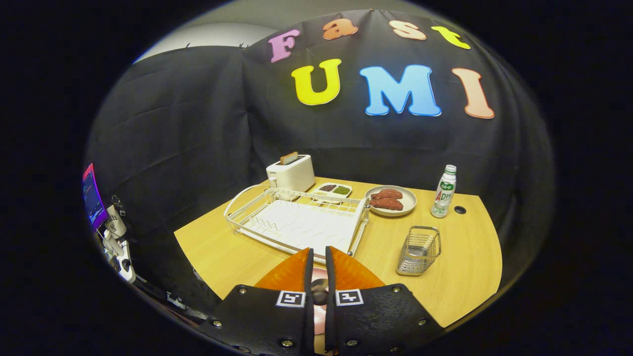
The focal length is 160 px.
Input: I'm wondering how far the white toaster at column 291, row 173 is from the grey dish at column 409, row 201. [cm]
Output: 48.7 centimetres
Input: Find the distance between the grey dish at column 409, row 201 and the camera. [cm]
Output: 55.1 centimetres
Input: The spot at pixel column 419, row 271 and the metal basket at column 419, row 249: which one is nearer to the camera?
Output: The spot at pixel column 419, row 271
Input: Relative to the camera, is the spot at pixel column 296, row 77 farther off than the spot at pixel column 285, row 192? Return a boolean.
Output: True
Input: The white toaster at column 291, row 173 closer than the green-capped bottle at column 444, row 192? Return a boolean.
Output: False
Input: Give the depth of the small divided tray at column 334, row 190 relative to the camera. [cm]
Output: 71.8 centimetres
